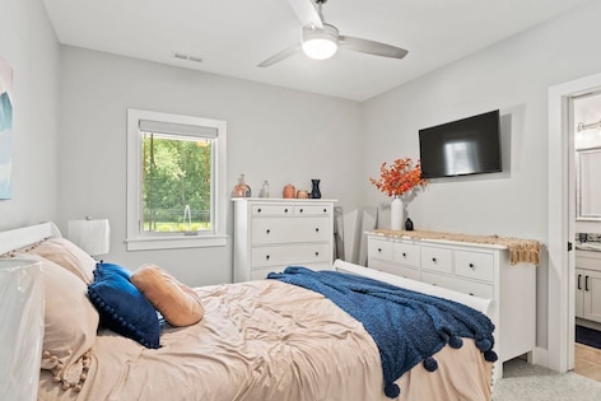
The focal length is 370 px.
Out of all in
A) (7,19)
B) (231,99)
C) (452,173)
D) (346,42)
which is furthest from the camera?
(231,99)

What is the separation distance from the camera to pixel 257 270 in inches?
153

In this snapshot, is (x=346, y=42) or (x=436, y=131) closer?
(x=346, y=42)

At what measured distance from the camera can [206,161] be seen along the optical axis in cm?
420

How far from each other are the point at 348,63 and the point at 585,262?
3177 millimetres

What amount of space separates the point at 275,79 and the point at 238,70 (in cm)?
44

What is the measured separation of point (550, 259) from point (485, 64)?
1817 mm

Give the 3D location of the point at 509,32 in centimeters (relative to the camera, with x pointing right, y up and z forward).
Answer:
(176, 140, 298)

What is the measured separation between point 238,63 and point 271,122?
0.83 m

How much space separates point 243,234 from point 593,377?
323 centimetres

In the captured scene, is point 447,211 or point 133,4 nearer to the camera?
point 133,4

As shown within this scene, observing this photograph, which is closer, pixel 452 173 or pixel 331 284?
pixel 331 284

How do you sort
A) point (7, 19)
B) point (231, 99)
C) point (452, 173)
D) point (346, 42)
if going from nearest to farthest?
point (7, 19)
point (346, 42)
point (452, 173)
point (231, 99)

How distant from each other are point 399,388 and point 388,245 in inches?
90.7

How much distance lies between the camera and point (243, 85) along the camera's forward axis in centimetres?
432

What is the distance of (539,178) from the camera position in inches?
111

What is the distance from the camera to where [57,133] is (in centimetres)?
347

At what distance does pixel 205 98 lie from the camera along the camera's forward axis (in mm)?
4113

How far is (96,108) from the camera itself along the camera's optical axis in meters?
3.66

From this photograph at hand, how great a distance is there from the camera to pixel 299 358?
4.82 ft

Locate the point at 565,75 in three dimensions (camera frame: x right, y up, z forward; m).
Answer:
(2.02, 0.95, 2.66)

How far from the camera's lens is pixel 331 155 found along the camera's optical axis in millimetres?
4849

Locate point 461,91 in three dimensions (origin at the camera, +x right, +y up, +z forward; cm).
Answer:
(159, 108, 354)
